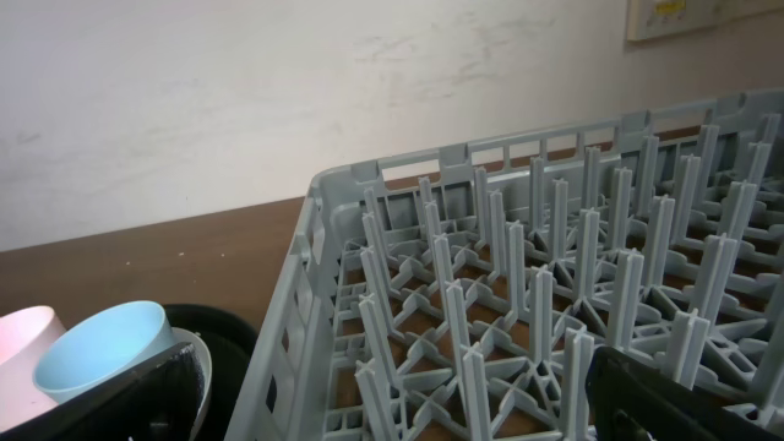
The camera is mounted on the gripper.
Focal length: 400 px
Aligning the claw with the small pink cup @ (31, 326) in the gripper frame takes 10.8 in to the left and 5.0 in down.
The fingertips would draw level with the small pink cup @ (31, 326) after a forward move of 6.5 in.
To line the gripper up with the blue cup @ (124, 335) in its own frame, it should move 7.6 in to the left and 4.9 in down.
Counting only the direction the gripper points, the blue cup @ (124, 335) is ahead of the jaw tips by 6.0 in.
